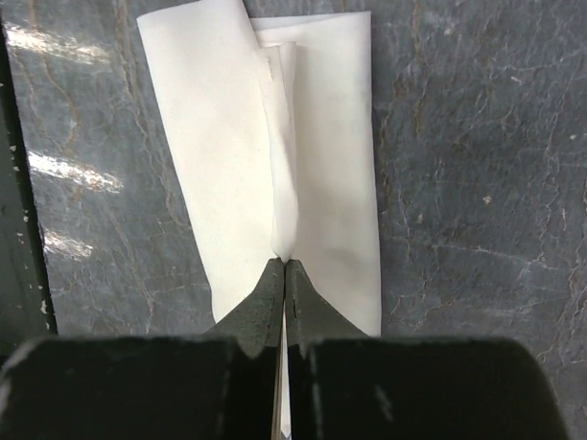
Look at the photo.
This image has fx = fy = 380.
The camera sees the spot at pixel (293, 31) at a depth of 5 inches.
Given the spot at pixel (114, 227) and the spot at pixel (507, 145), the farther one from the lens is the spot at pixel (114, 227).
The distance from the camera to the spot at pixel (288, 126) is 6 inches.
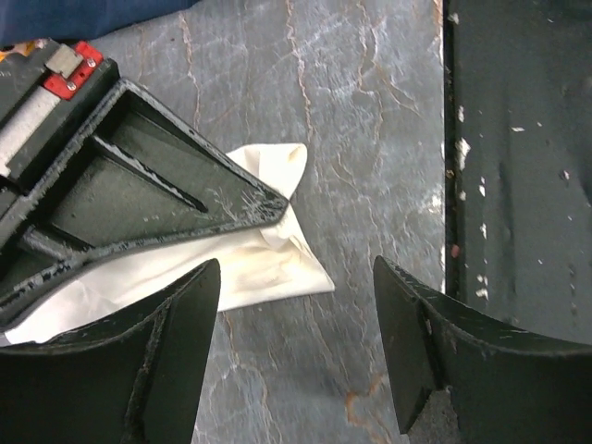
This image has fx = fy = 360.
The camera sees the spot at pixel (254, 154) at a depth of 7 inches.
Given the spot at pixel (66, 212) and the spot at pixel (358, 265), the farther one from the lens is the spot at pixel (358, 265).
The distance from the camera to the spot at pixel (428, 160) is 6 inches.
